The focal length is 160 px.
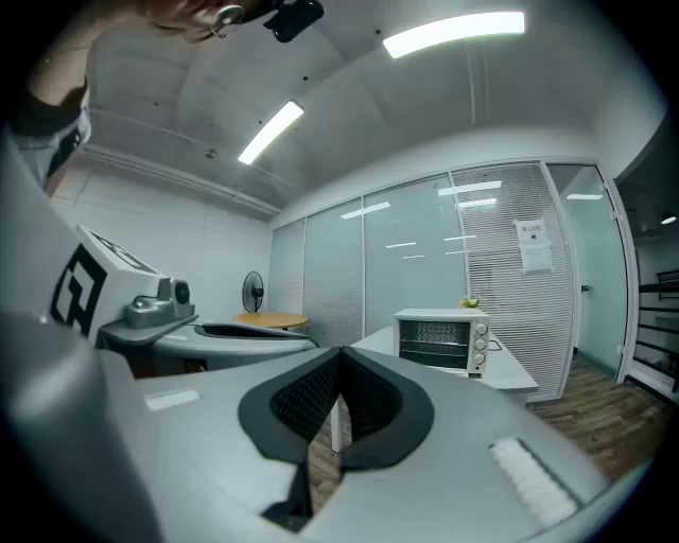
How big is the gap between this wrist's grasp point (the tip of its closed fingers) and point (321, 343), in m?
2.347

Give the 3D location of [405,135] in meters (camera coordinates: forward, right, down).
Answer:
(1.755, 0.890, -1.863)

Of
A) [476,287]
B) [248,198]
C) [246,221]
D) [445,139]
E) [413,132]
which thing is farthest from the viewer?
[246,221]

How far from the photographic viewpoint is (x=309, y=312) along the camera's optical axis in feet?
7.926

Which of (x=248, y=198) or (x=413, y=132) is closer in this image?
(x=413, y=132)

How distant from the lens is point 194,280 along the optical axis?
2237 mm

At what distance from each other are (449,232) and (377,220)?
847 mm

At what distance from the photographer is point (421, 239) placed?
156.5cm

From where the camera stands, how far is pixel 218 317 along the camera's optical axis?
2450mm

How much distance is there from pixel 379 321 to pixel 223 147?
11.974ft

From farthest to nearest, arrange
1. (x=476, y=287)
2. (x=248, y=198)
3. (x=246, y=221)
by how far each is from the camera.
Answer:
(x=246, y=221), (x=248, y=198), (x=476, y=287)

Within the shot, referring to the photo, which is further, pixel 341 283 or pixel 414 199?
pixel 341 283

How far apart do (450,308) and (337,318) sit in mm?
1345

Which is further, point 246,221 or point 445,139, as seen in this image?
point 246,221

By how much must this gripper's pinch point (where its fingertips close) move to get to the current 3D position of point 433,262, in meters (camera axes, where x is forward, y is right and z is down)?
(1.364, 0.920, -0.118)

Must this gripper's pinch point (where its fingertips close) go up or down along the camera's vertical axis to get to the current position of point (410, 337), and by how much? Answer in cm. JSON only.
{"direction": "down", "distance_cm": 35.8}

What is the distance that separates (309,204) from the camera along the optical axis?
108.80 inches

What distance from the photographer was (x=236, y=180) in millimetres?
2705

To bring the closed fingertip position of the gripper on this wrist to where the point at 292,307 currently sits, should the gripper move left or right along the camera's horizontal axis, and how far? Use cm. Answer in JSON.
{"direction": "left", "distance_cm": 85.1}

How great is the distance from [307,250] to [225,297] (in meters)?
1.813

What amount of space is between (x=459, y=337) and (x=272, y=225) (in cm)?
383.0

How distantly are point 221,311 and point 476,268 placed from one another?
378.2cm

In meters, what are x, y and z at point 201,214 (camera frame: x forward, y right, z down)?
(2.408, -2.705, -1.045)

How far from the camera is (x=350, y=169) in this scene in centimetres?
228.2

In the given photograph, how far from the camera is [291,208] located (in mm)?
3092

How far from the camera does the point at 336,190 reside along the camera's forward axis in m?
2.391

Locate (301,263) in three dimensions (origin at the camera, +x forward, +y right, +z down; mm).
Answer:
(2648, -672, -93)
